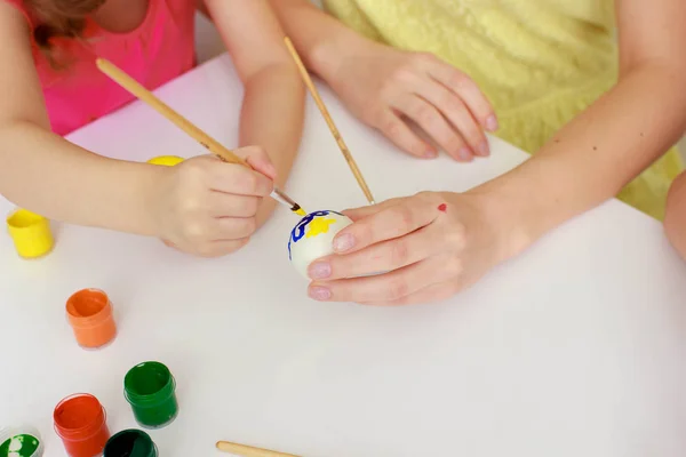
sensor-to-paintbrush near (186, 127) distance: 63.5 centimeters
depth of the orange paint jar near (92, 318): 68.8 centimeters
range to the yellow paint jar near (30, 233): 74.9 centimeters
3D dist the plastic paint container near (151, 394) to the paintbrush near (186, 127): 16.0 centimeters
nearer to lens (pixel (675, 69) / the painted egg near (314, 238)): the painted egg near (314, 238)
